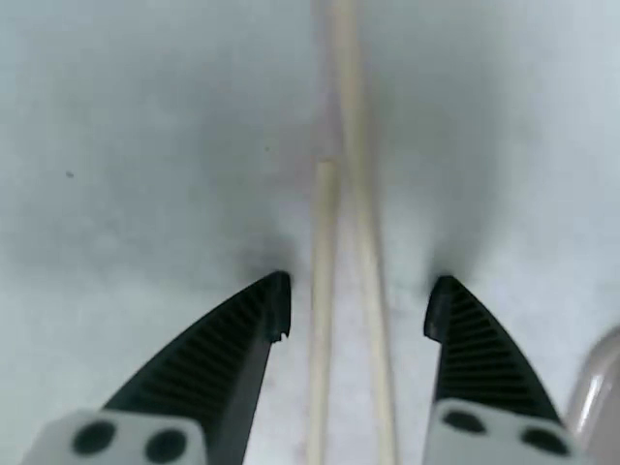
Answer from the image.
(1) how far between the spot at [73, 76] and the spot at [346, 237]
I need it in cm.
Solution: The distance is about 7.8 centimetres.
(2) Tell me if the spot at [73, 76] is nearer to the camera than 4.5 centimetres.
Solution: no
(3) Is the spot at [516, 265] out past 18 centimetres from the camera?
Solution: no
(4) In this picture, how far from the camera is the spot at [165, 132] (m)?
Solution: It's 0.109 metres away.
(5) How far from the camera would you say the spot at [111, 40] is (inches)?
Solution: I'd estimate 4.0 inches.
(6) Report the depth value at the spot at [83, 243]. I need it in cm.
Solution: 12.1 centimetres or so.
